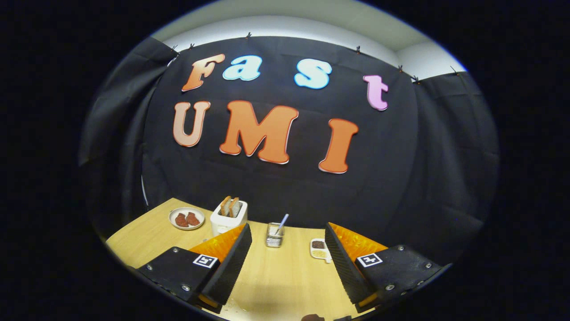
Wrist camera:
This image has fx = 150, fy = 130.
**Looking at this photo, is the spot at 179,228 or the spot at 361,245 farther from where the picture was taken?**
The spot at 179,228.

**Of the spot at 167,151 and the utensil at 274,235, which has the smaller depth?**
The utensil at 274,235.

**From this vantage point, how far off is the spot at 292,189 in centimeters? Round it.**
69 cm.

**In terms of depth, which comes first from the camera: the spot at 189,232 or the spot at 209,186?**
The spot at 189,232.

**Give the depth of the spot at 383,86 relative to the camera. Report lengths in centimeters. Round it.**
57 cm.

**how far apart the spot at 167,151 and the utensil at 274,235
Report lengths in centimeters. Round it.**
87 cm.

